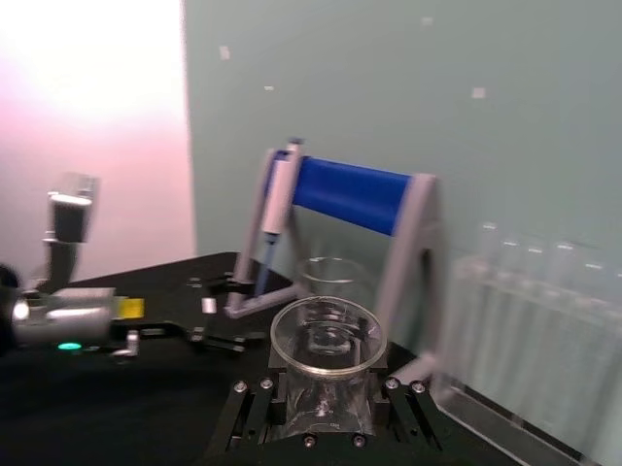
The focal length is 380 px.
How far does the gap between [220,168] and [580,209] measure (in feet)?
2.551

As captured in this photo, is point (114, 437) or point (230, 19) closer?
point (114, 437)

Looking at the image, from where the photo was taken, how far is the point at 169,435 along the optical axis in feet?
1.300

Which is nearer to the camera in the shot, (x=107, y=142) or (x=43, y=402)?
(x=43, y=402)

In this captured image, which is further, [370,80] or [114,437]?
[370,80]

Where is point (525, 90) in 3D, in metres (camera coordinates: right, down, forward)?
(0.221, -0.146, 0.387)

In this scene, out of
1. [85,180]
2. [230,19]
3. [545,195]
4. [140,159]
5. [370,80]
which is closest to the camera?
[85,180]

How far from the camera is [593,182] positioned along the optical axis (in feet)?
1.164

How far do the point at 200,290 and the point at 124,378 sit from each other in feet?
0.571

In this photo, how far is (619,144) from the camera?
13.20 inches

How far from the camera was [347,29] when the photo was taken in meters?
0.559

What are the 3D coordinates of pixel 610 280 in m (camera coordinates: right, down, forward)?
(0.252, 0.039, 0.316)

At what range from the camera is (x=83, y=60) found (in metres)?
0.877

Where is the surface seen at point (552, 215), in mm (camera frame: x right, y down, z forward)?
(249, -19, 387)

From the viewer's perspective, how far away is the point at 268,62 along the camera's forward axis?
72.3 cm

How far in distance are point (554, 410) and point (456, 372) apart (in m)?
0.104

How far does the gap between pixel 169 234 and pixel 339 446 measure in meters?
1.113

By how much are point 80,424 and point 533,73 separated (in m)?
0.594

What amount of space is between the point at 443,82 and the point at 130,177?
0.848 meters

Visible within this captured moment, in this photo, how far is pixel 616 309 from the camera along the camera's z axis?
316 mm

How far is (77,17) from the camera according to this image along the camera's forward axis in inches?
33.34

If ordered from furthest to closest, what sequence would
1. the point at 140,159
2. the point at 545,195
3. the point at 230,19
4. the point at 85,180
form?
the point at 140,159 → the point at 230,19 → the point at 545,195 → the point at 85,180

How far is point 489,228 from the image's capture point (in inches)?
14.89
